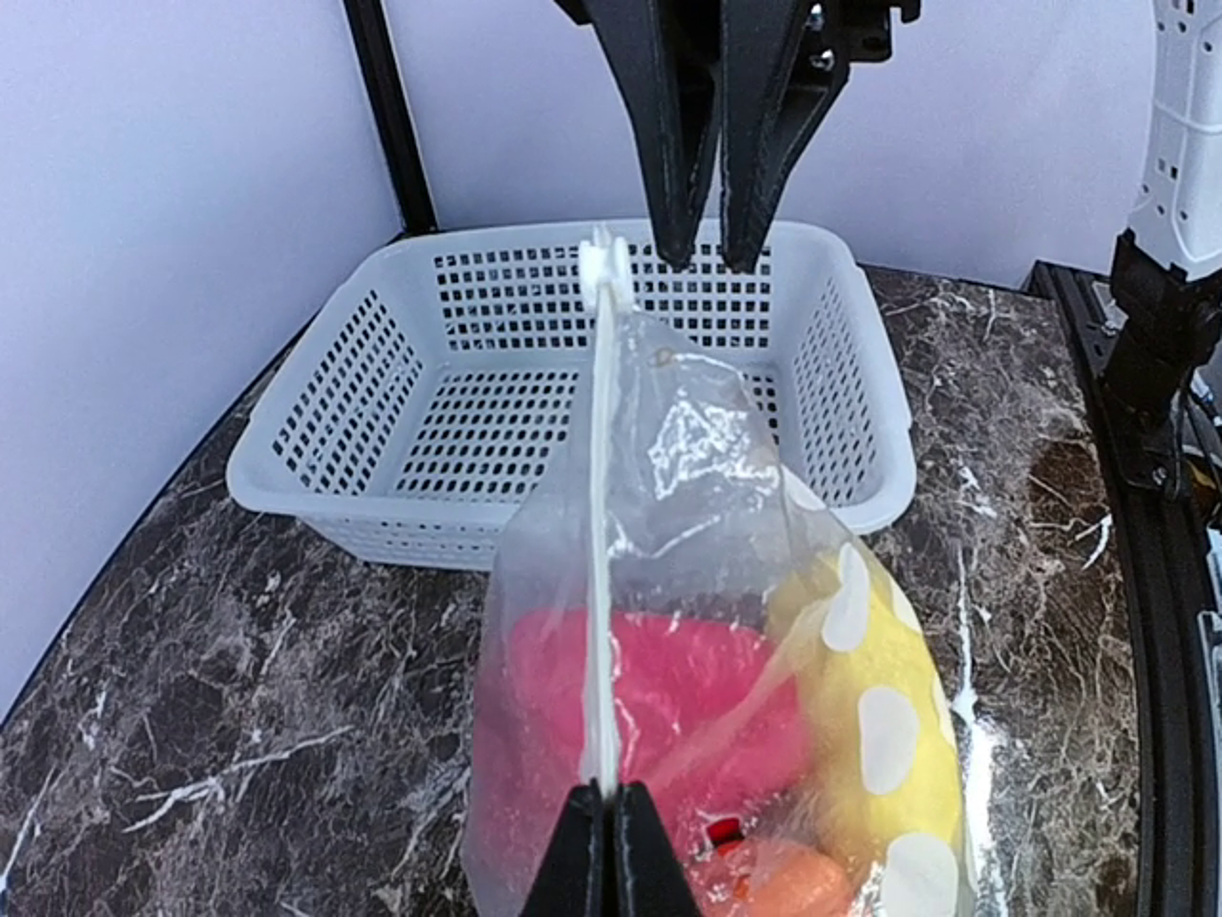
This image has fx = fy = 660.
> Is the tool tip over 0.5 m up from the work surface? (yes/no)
no
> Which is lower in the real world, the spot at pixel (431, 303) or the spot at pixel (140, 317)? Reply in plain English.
It's the spot at pixel (431, 303).
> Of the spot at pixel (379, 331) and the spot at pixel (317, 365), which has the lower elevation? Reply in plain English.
It's the spot at pixel (379, 331).
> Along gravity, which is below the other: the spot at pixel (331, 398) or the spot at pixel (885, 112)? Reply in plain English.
The spot at pixel (331, 398) is lower.
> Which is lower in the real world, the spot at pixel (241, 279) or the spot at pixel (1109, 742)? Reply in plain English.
It's the spot at pixel (1109, 742).
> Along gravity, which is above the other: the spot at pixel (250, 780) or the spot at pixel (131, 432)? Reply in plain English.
It's the spot at pixel (131, 432).
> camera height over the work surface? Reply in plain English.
It's 0.315 m up.
